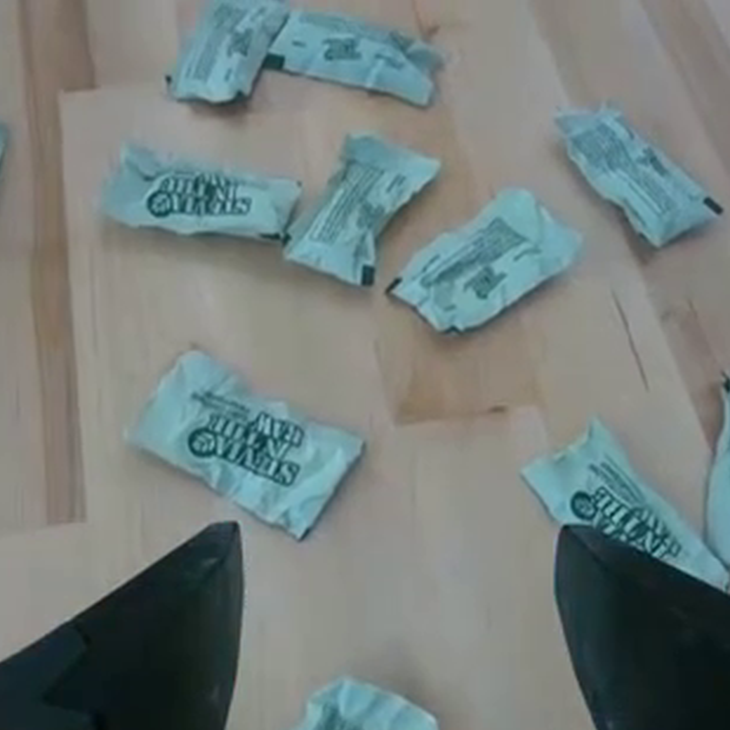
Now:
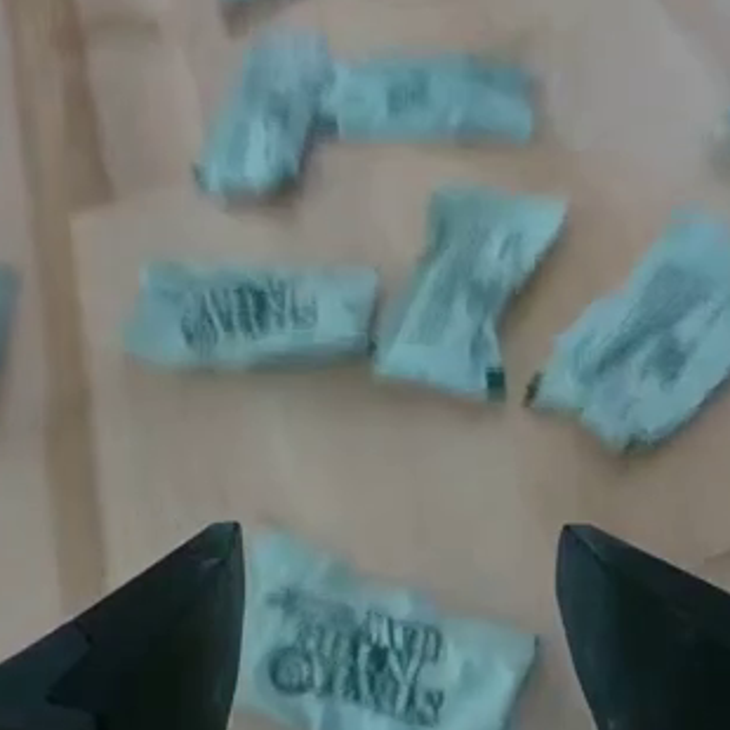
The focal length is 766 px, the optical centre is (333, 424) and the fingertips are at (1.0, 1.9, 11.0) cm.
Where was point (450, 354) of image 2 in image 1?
[340, 252]
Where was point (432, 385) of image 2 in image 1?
[324, 271]
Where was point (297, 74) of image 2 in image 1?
[258, 13]
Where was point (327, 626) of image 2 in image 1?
[230, 418]
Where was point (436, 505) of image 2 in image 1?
[314, 351]
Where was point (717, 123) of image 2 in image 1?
[551, 123]
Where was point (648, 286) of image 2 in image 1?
[482, 231]
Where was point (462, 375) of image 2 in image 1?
[346, 268]
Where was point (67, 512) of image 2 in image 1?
[46, 319]
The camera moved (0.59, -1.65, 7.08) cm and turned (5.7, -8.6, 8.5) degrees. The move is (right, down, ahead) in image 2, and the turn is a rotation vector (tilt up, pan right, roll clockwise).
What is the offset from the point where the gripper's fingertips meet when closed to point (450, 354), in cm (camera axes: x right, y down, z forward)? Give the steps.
Same point in image 1: (340, 252)
Lens distortion: small
With the camera's turn undone = (340, 252) rotated by (-5.7, 8.6, -8.5) degrees = (435, 321)
Disparity in y = 321 - 354 = -33 px
Pixels from centre = 321 - 424 = -103 px
Depth = (focal length * move down - pixels from centre * move ahead) / disparity = (766 * (-1.65) - (-103) * 7.08) / (-33) = (-1263.9 - (-729.24)) / (-33) = -534.66 / (-33) = 16.2 cm
Right of the camera = (x - centre x) * depth / focal length = (450 - 333) * 16.2 / 766 = 2.5 cm
Down from the camera = (y - centre y) * depth / focal length = (354 - 424) * 16.2 / 766 = -1.5 cm
Offset = (right, down, depth) - fingertips = (2.5, -1.5, 16.2) - (1.0, 1.9, 11.0) = (1.5, -3.4, 5.2) cm
Would closing now pinch that exact spot? no
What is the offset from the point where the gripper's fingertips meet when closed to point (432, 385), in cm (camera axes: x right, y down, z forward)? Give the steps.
Same point in image 1: (324, 271)
Lens distortion: small
With the camera's turn undone = (324, 271) rotated by (-5.7, 8.6, -8.5) degrees = (422, 342)
Disparity in y = 342 - 385 = -43 px
Pixels from centre = 342 - 424 = -82 px
Depth = (focal length * move down - pixels from centre * move ahead) / disparity = (766 * (-1.65) - (-82) * 7.08) / (-43) = (-1263.9 - (-580.56)) / (-43) = -683.34 / (-43) = 15.9 cm
Right of the camera = (x - centre x) * depth / focal length = (432 - 333) * 15.9 / 766 = 2.1 cm
Down from the camera = (y - centre y) * depth / focal length = (385 - 424) * 15.9 / 766 = -0.8 cm
Offset = (right, down, depth) - fingertips = (2.1, -0.8, 15.9) - (1.0, 1.9, 11.0) = (1.1, -2.7, 4.9) cm
Would closing now pinch that exact spot? no
